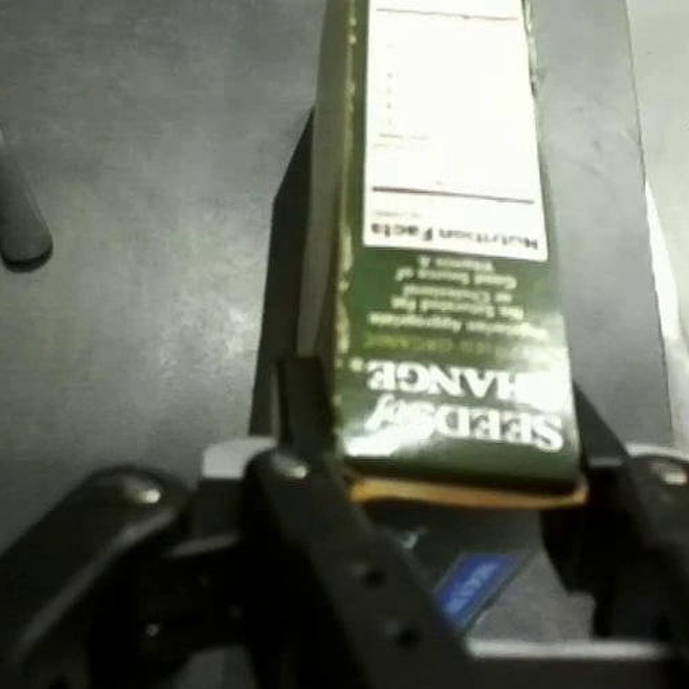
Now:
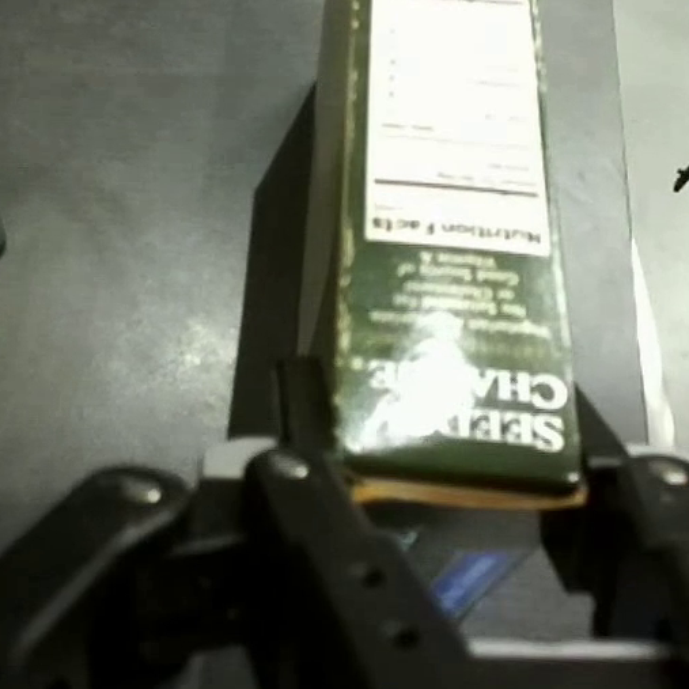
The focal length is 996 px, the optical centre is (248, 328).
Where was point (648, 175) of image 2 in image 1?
[665, 108]
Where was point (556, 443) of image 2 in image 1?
moved
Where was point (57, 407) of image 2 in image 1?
[112, 399]
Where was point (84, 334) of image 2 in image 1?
[132, 329]
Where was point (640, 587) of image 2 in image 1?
on the gripper
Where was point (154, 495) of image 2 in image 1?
on the gripper
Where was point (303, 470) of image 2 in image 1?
on the gripper
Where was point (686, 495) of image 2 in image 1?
on the gripper
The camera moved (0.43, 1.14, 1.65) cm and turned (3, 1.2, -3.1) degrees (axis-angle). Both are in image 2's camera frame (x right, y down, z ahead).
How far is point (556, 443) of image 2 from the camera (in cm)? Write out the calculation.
In image 1: it moved, so can't triangulate
Depth ≈ 14.0 cm
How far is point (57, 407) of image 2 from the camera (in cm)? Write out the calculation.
In image 1: (112, 399)
Lens distortion: small
With the camera's turn undone = (112, 399) rotated by (-3, -1.2, 3.1) degrees = (85, 444)
Disparity in y = 444 − 407 = 37 px
Pixels from centre = 444 − 328 = 116 px
Depth = (focal length × move down − pixels from centre × move ahead) / disparity = (996 × 1.14 − 116 × 1.65) / 37 = (1135.44 − 191.4) / 37 = 944.04 / 37 = 25.5 cm
